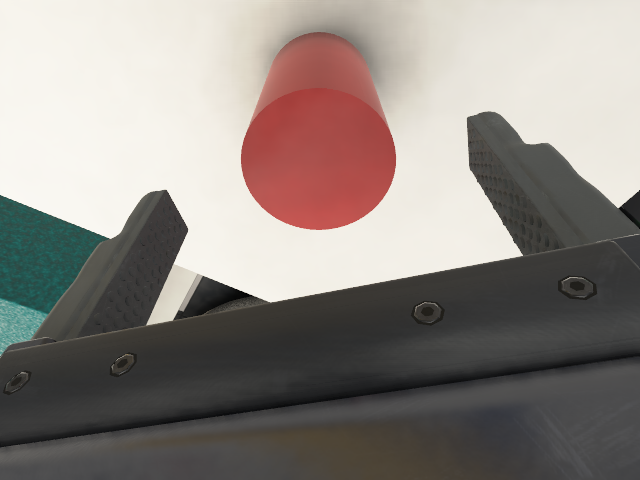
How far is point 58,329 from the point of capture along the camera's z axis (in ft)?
0.336

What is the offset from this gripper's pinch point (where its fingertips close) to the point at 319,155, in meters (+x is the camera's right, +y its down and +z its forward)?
(0.002, -0.009, 0.004)

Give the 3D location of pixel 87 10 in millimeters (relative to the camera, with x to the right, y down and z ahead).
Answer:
(-122, -120, 218)

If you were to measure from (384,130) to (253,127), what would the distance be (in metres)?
0.048

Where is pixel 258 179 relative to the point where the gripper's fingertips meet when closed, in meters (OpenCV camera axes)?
(-0.022, -0.001, 0.010)

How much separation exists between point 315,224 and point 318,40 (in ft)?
0.318

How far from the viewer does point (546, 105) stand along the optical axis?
9.73 inches

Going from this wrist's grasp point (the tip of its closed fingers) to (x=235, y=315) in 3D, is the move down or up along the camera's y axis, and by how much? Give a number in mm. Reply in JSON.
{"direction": "down", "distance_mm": 36}

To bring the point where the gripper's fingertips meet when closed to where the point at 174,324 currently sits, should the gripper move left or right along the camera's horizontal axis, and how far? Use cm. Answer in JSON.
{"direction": "left", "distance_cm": 2.4}

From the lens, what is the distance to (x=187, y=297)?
3.721ft

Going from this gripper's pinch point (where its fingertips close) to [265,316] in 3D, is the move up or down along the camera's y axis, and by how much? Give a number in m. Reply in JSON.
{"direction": "down", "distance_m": 0.036}

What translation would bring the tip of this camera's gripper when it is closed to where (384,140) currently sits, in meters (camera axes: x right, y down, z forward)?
(0.026, -0.014, 0.001)

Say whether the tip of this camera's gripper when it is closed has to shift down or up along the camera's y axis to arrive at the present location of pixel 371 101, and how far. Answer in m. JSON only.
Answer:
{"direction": "up", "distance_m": 0.029}

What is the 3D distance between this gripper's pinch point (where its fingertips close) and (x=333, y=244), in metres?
0.158

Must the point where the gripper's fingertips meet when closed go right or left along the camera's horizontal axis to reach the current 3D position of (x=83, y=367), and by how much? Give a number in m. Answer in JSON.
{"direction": "left", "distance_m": 0.039}

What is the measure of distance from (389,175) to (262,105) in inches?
2.18

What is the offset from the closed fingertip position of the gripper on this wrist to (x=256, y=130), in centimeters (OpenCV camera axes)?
(-2.1, -1.7, -0.2)

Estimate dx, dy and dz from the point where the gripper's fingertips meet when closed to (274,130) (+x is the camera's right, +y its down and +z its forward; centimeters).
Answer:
(-1.5, -1.7, -0.2)

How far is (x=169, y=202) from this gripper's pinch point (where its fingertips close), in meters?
0.055

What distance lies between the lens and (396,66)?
0.234 metres
